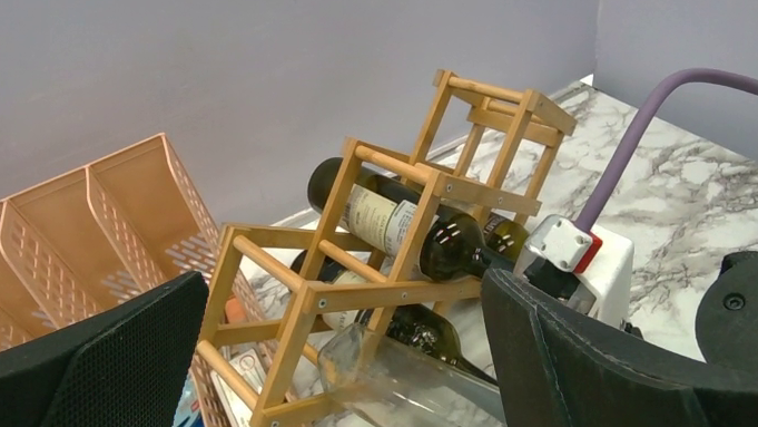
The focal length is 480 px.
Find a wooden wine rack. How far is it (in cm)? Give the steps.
Location: (540, 115)
Endpoints: (217, 370), (549, 100)
Span in the image = sqrt((549 - 217)**2 + (370 - 100)**2) = 428 px
True span ~ 40.8 cm
Depth = focal length * true span / span in the image = 480 * 40.8 / 428 = 45.8 cm
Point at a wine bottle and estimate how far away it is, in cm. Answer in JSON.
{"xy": [419, 327], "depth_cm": 46.4}
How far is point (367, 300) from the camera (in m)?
0.393
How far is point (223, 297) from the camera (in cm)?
43.1
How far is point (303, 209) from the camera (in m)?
0.803
